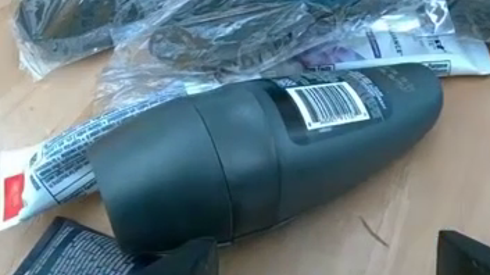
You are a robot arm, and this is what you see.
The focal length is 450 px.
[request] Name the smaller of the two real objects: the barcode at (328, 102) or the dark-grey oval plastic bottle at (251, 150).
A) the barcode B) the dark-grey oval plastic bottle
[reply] A
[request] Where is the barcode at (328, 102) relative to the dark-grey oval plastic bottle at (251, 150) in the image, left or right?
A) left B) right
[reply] B
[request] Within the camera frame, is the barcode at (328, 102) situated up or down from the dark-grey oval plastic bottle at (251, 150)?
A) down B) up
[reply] B
